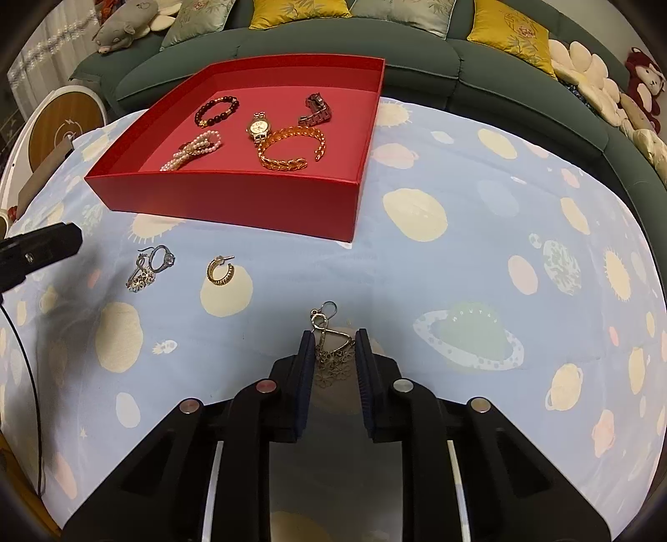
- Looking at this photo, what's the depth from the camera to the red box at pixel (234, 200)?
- ~138 mm.
